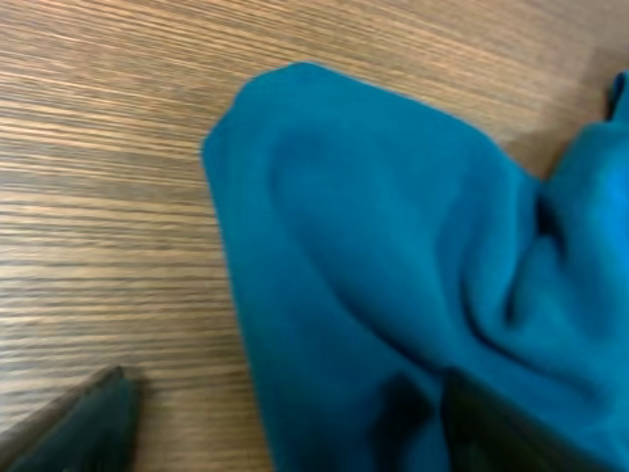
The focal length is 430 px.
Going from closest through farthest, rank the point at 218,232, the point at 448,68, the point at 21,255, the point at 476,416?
the point at 476,416 → the point at 21,255 → the point at 218,232 → the point at 448,68

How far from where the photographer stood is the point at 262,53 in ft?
0.488

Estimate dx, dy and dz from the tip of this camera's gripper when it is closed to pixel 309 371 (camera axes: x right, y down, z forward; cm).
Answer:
(0.5, 0.1, 1.4)

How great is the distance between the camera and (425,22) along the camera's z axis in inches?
7.65

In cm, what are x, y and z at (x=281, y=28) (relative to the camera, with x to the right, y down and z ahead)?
(-1.2, -7.7, 15.6)

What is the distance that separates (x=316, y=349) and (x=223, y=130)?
6.8 centimetres

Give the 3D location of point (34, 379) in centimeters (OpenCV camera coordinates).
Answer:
(-6.4, 3.3, 9.3)

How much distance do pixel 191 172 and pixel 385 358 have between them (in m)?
0.076

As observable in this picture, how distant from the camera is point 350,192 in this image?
123 mm

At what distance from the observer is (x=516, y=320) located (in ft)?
0.428

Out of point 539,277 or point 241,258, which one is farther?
point 539,277

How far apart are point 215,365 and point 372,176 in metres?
0.070

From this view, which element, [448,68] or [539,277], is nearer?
[539,277]

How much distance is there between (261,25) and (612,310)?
148 millimetres

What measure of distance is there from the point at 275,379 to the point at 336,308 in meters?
0.024

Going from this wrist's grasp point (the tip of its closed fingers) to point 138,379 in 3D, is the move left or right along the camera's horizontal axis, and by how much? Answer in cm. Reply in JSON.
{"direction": "left", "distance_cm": 3.7}

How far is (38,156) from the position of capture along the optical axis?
107mm

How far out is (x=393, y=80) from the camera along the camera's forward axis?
0.174 m

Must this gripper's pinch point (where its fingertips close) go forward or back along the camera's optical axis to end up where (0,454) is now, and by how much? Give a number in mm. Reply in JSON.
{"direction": "back", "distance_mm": 39}

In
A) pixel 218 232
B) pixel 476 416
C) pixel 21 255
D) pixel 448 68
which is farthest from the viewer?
pixel 448 68

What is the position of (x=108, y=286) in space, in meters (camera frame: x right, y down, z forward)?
(-0.053, 0.013, 0.105)

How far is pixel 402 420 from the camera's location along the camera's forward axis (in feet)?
0.370

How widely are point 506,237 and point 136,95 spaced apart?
0.123m

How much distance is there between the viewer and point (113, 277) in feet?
0.349

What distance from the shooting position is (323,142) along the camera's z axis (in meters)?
0.124

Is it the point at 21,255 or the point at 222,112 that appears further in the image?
the point at 222,112

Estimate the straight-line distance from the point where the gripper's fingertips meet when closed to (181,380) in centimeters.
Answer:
3.0
